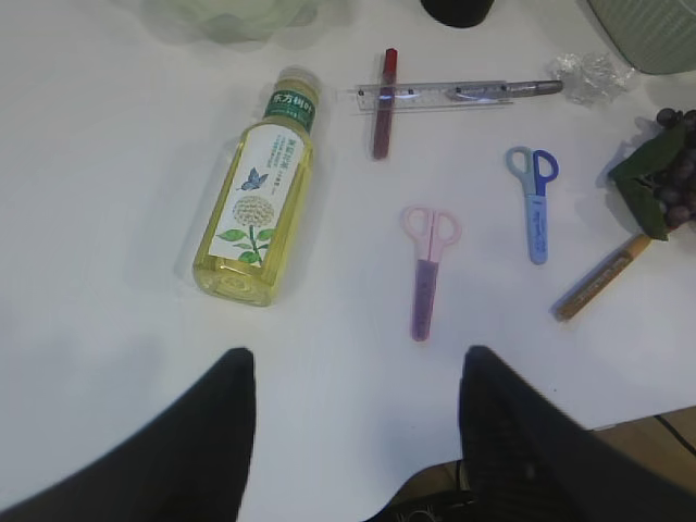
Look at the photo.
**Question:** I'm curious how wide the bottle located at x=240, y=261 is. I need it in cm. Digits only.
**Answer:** 5.9

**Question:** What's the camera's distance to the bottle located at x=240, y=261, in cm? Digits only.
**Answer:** 36.4

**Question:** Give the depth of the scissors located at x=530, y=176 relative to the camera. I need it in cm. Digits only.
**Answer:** 51.4

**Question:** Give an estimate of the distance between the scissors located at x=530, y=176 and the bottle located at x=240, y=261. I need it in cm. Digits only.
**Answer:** 29.9

